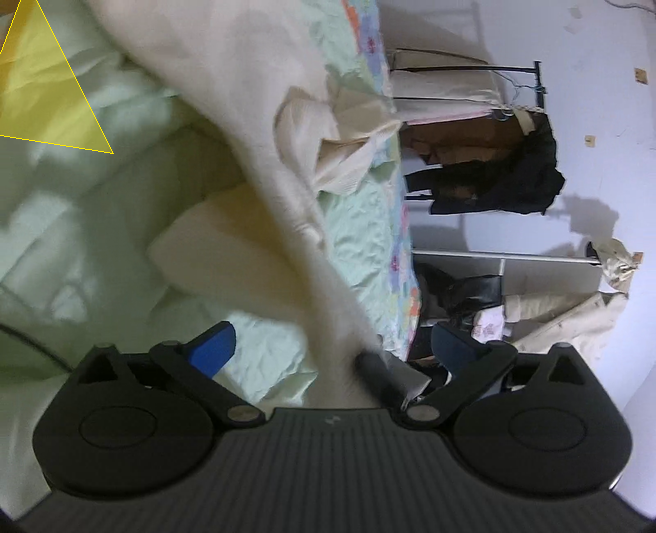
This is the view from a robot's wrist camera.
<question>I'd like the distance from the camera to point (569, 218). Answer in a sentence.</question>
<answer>Seen from the camera, point (569, 218) lies at a depth of 1.20m.</answer>
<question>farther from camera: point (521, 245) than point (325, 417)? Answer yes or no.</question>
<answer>yes</answer>
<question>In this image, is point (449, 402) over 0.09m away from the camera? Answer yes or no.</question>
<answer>no</answer>
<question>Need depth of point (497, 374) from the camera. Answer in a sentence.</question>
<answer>In this image, the depth of point (497, 374) is roughly 0.07m.</answer>
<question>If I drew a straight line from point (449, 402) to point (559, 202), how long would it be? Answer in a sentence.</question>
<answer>Measured point to point, point (449, 402) and point (559, 202) are 1.60m apart.</answer>
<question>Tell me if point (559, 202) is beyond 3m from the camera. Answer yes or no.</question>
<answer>no</answer>
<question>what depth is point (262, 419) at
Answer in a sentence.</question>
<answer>Point (262, 419) sits 0.06m from the camera.</answer>
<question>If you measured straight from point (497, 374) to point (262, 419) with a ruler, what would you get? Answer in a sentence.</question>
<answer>The segment joining point (497, 374) and point (262, 419) has a length of 0.06m.</answer>
